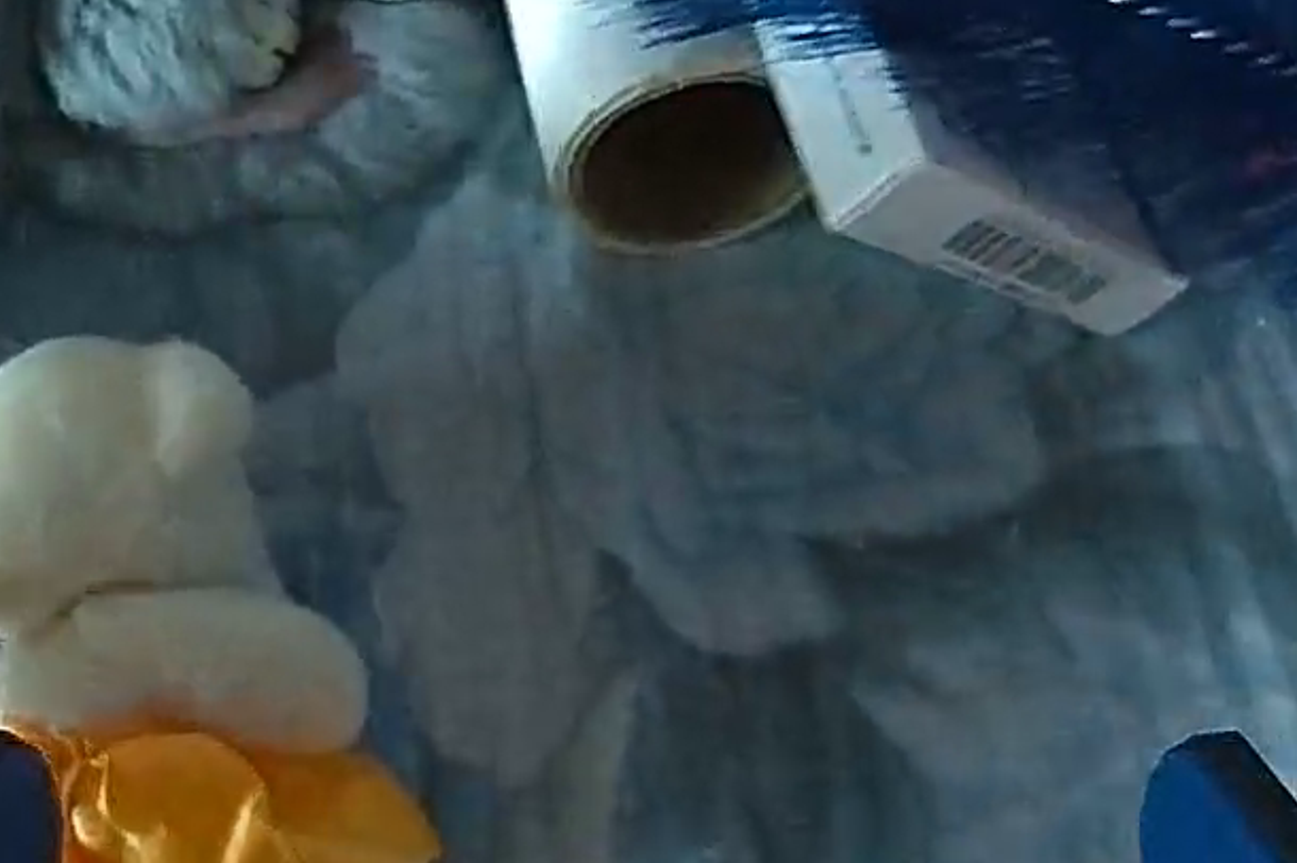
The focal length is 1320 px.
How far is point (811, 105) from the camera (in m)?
0.182
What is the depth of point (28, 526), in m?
0.175
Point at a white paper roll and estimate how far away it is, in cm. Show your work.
Location: (670, 149)
Edge pixels: (535, 122), (759, 62)
Size in the image = √((759 − 535)² + (122 − 62)²) = 232 px
Actual size ≈ 3.6 cm
Distance from the camera = focal length × actual size ÷ size in the image = 1320 × 3.6 ÷ 232 = 20.5 cm
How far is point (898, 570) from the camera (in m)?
0.184
